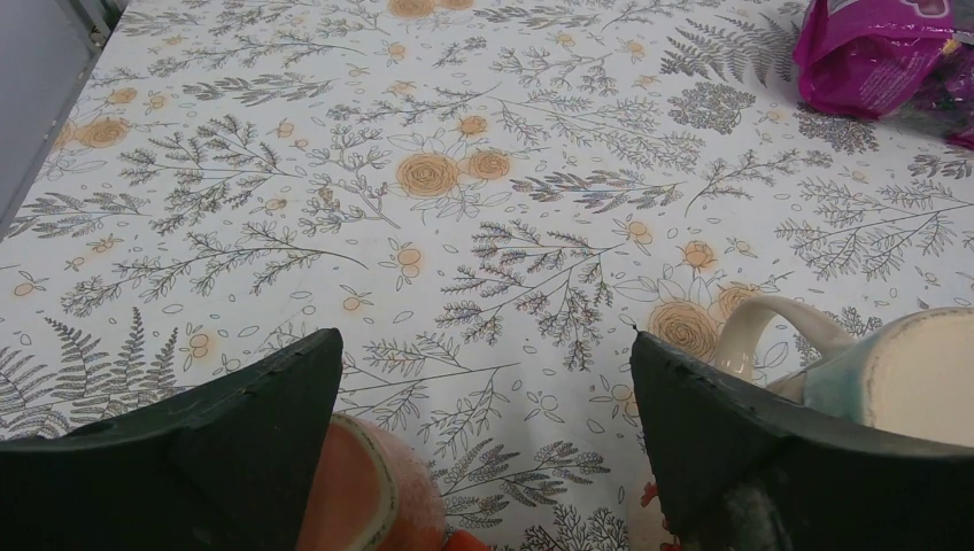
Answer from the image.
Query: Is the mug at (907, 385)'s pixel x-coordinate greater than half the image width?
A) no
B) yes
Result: B) yes
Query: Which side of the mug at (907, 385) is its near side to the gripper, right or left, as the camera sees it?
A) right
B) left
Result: B) left
